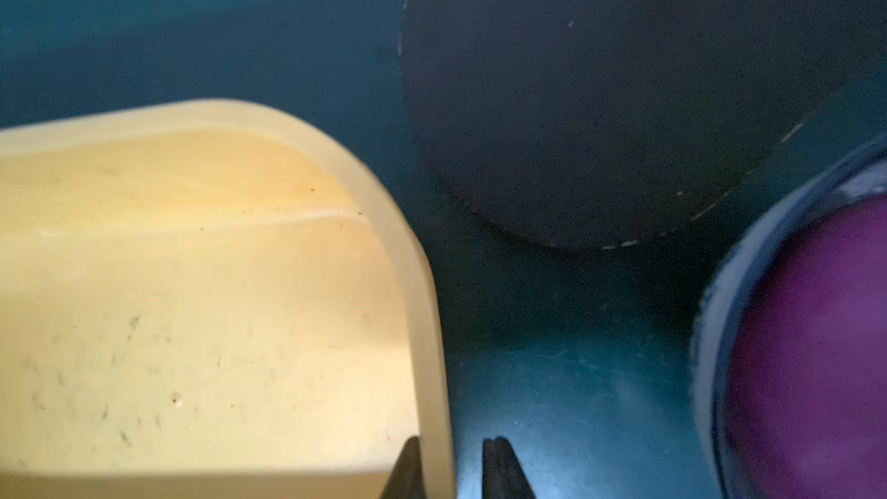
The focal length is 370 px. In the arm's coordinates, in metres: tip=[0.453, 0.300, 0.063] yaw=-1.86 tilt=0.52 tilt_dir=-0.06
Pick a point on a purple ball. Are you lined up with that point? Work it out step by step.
Purple ball: at (848, 362)
Spot straight below the gripper: (449, 461)
Gap right in the picture ≈ 0.080 m
Gap up in the picture ≈ 0.030 m
Picture right, in the arm's axes = (cos(yaw), sin(yaw)) = (cos(-1.86), sin(-1.86)) = (-0.285, -0.958)
Picture up, in the arm's axes = (-sin(yaw), cos(yaw)) = (0.958, -0.285)
Move = gap right * picture right + gap up * picture up = 0.080 * (-0.285, -0.958) + 0.030 * (0.958, -0.285) = (0.006, -0.085) m
Target = tip + move = (0.453, 0.300) + (0.006, -0.085) = (0.459, 0.215) m
Distance to move = sqrt(0.006^2 + (-0.085)^2) = 0.085 m
Lined up (within 0.02 m)? 0.085 >= 0.02, so no
